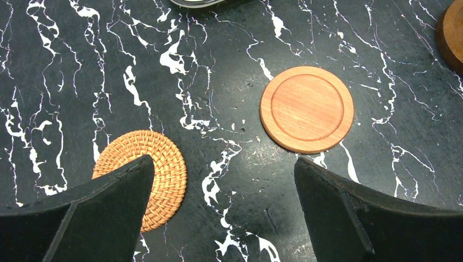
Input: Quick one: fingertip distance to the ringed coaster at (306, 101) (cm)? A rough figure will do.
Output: About 12 cm.
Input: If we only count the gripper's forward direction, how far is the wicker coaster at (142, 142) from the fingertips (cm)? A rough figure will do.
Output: 6 cm forward.
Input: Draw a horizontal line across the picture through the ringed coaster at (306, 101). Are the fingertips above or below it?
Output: The fingertips appear below the ringed coaster at (306, 101) in the picture.
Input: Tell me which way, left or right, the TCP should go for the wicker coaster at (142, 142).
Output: It's left for the wicker coaster at (142, 142).
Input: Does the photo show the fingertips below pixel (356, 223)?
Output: No.
